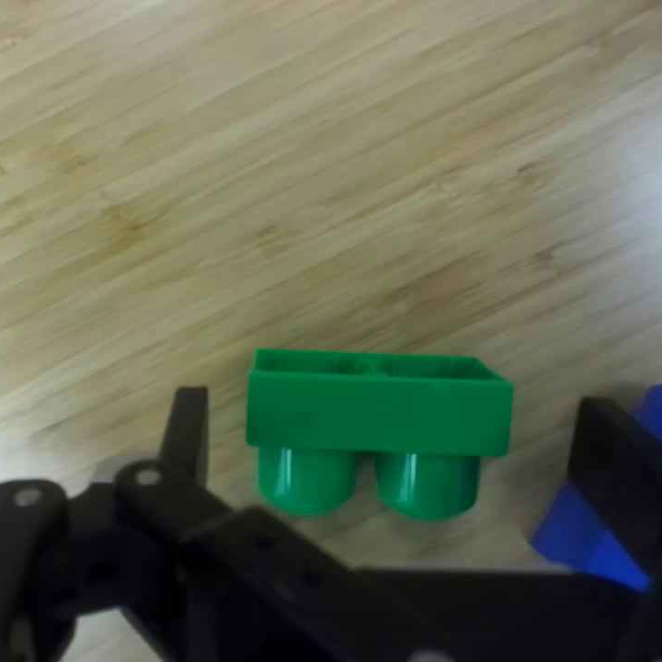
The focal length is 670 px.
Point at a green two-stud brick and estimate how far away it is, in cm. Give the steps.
Position in the image: (415, 410)
Endpoints: (246, 430), (508, 441)
Size in the image = sqrt((508 - 246)^2 + (441 - 430)^2) = 262 px
True size: about 5.8 cm
Distance = focal length * true size / size in the image = 670 * 5.8 / 262 = 14.8 cm
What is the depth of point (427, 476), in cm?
15.3
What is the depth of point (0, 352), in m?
0.186
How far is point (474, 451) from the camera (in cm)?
14.8
